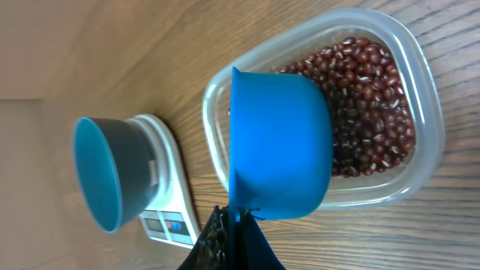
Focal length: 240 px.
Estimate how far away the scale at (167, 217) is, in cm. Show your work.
Physical size ≈ 21.8 cm
Edges: (141, 114), (175, 245)
Apparent size = √((175 - 141)² + (245 - 114)²) = 135 px
Distance from the camera = focal length · physical size / apparent size = 240 · 21.8 / 135 = 38.8 cm
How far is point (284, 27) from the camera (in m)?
0.232
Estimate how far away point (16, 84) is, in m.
0.763
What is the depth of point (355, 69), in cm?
15.5
